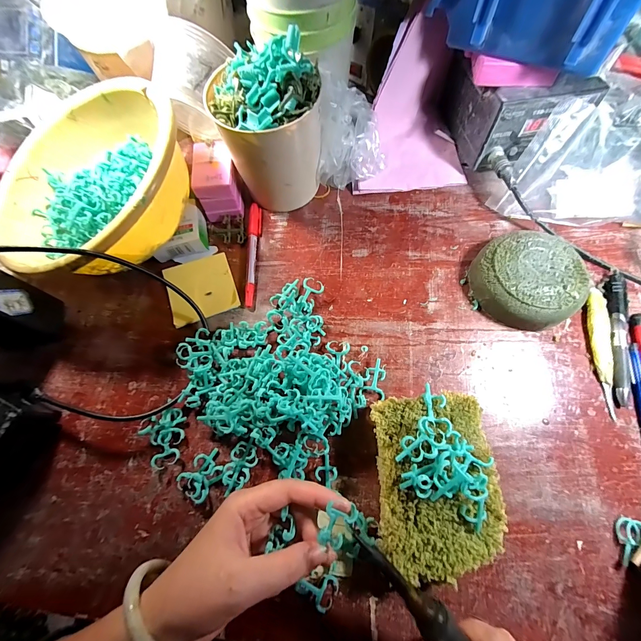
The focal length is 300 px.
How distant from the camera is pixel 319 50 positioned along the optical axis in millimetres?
308

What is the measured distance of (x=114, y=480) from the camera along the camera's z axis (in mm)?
280

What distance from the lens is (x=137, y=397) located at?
308mm

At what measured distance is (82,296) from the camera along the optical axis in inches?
13.86

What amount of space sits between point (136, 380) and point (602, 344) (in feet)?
1.565

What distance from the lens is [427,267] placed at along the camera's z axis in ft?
1.136

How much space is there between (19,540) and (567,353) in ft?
1.797

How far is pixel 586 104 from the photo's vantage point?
12.15 inches

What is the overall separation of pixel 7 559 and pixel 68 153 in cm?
41.9

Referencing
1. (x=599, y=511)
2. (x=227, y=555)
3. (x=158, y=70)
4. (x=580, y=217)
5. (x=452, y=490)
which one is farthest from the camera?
(x=580, y=217)

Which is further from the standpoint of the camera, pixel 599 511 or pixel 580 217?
pixel 580 217

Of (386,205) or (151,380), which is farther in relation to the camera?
(386,205)

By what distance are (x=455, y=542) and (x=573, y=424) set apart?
0.162 metres

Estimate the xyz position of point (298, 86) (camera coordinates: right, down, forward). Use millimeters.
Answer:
(-20, -213, 271)

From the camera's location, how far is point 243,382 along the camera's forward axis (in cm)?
29.4

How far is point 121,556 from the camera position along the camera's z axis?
0.848 feet

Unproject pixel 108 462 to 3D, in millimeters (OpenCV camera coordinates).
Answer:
(-204, 137, 286)

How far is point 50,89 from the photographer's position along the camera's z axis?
1.180 feet

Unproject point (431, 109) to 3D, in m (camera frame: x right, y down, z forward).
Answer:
(0.156, -0.296, 0.418)

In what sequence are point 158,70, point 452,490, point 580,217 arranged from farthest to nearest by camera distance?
point 580,217 → point 158,70 → point 452,490

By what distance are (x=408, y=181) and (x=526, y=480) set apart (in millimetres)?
354

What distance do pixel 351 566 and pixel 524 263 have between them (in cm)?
32.4

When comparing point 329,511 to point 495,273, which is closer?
point 329,511
